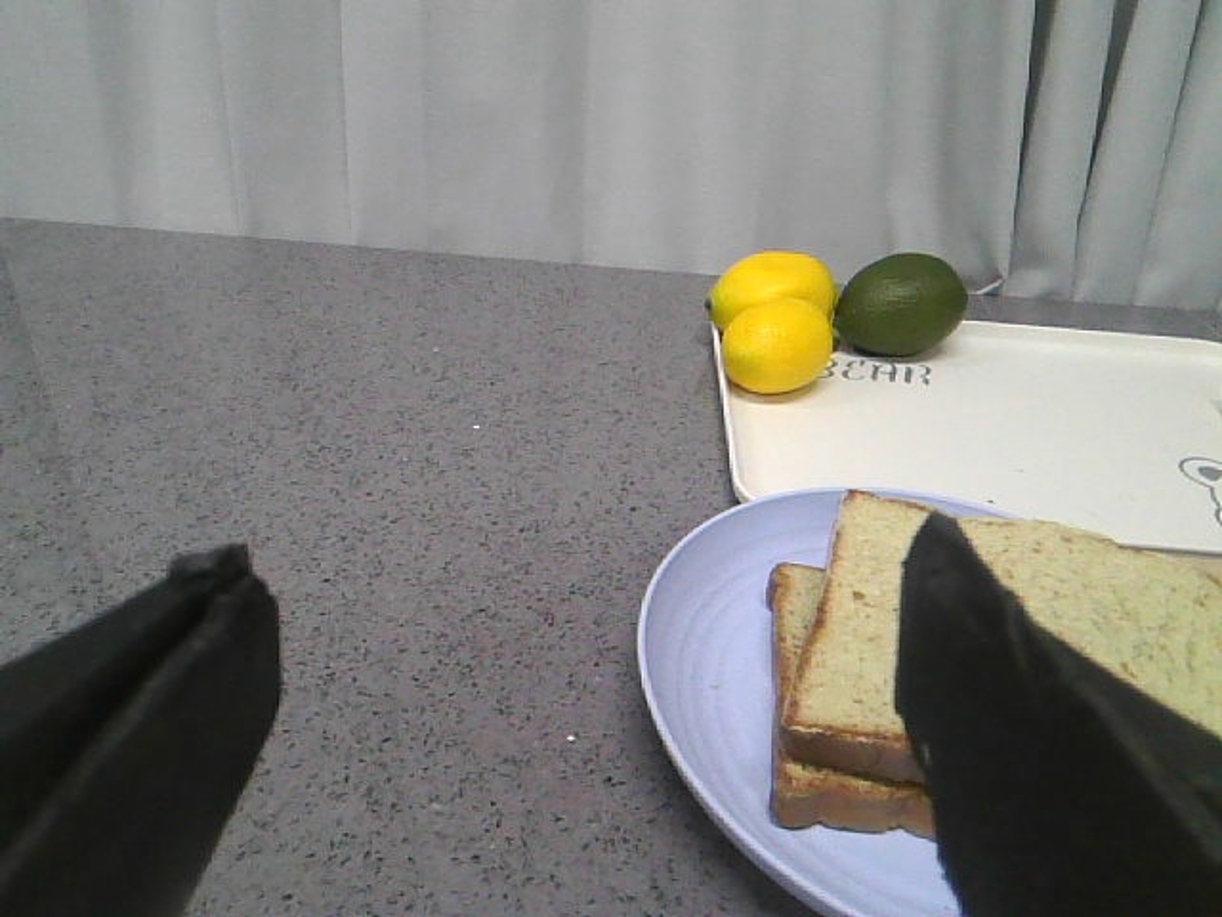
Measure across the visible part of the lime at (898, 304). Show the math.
True span ≈ 6.4 cm
Opposite edges: (877, 262), (921, 349)
Span in the image = √((921 − 877)² + (349 − 262)²) = 97 px
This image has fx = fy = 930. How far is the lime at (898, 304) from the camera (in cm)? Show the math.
Distance from the camera = focal length × true span ÷ span in the image = 930 × 6.4 ÷ 97 = 61.4 cm
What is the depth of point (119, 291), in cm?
64.9
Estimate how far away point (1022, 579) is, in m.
0.330
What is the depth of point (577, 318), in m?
0.665
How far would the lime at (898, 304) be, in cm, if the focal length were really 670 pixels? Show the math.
Distance from the camera = focal length × true span ÷ span in the image = 670 × 6.4 ÷ 97 = 44.2 cm
